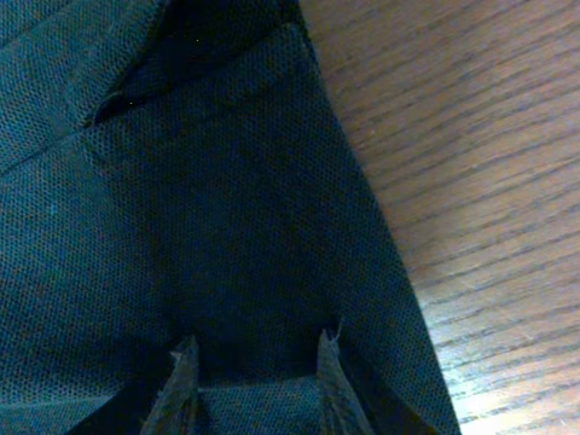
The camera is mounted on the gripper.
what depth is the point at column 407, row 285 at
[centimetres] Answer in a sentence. In camera coordinates, the point at column 407, row 285 has a depth of 9.0 centimeters.
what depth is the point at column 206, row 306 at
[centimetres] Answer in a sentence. In camera coordinates, the point at column 206, row 306 has a depth of 9.1 centimeters.
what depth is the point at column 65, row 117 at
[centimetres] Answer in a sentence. In camera coordinates, the point at column 65, row 117 has a depth of 8.1 centimeters.
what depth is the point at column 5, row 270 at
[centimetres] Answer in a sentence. In camera coordinates, the point at column 5, row 270 has a depth of 9.0 centimeters.
